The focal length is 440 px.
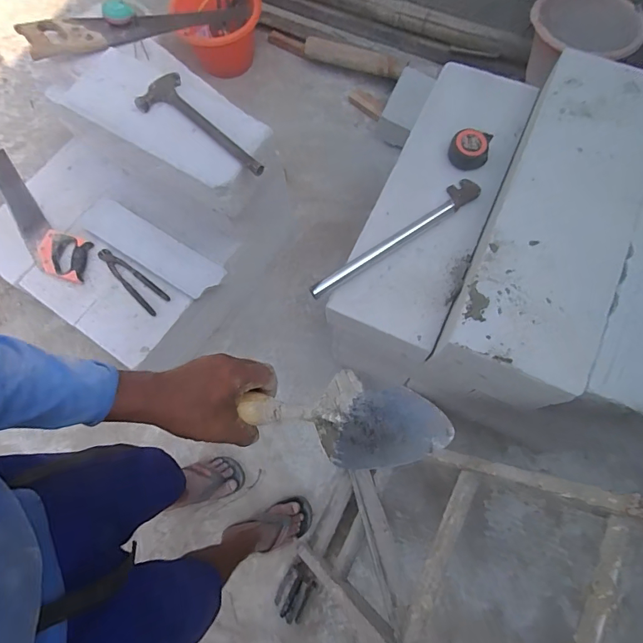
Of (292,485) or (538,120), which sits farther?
(292,485)

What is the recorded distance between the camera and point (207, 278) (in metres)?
1.03

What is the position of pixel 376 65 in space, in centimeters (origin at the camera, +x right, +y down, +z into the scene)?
(17.8, -83.3, 142.7)

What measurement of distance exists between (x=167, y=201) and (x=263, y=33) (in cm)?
83.8

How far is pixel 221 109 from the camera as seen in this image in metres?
0.85

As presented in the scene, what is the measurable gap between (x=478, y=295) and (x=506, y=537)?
723 millimetres

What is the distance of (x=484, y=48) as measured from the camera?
140.9 cm

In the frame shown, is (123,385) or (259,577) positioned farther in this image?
(259,577)

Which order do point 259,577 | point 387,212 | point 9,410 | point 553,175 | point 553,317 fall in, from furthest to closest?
point 259,577 → point 387,212 → point 553,175 → point 553,317 → point 9,410

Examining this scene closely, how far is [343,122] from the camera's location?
1457 mm

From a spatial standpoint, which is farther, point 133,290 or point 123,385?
point 133,290

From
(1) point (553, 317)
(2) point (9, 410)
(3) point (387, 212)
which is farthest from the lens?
(3) point (387, 212)

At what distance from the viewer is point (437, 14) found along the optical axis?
4.727 ft

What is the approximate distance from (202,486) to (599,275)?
37.93 inches

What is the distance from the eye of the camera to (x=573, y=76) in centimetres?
76.5

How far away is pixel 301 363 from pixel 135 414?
80.8 centimetres

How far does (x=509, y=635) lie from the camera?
100.4 centimetres

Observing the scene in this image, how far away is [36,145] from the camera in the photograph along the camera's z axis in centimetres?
141.8

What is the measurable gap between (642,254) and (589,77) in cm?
33.1

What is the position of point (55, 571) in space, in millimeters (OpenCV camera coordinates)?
(-265, 249, 437)

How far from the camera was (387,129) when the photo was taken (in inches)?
53.36

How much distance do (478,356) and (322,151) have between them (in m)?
1.03

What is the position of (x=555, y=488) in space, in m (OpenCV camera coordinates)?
(0.303, 0.216, 0.567)
